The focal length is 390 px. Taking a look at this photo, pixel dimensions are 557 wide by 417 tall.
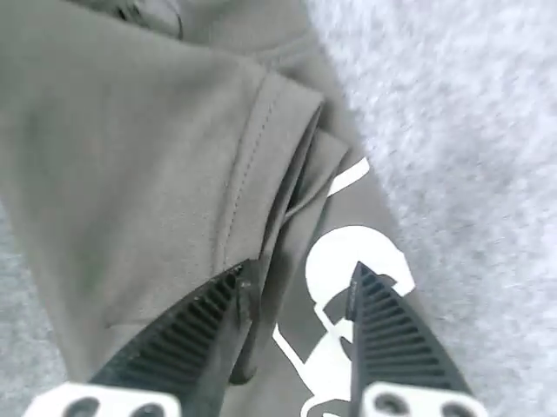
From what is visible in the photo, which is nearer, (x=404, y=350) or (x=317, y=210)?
(x=404, y=350)

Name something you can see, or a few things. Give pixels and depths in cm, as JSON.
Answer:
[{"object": "olive shirt", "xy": [131, 156], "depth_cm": 13.4}]

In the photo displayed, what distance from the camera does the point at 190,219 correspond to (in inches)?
5.51

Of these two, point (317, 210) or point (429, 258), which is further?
point (429, 258)

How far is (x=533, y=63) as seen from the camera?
155 mm

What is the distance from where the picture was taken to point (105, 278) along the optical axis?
139mm

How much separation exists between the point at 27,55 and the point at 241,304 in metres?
0.10

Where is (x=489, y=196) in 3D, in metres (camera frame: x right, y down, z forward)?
(0.084, -0.005, 0.163)

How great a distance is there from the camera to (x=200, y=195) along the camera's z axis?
5.46 inches

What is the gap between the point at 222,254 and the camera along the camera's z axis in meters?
0.14

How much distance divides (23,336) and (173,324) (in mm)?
86

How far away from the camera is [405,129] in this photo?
0.15 meters

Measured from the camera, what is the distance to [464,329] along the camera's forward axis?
0.568 feet

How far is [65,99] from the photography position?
127mm

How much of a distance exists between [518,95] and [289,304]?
12.3cm

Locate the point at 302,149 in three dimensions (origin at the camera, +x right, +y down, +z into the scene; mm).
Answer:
(5, -20, 135)

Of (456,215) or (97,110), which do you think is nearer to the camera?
(97,110)

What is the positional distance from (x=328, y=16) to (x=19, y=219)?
0.13m
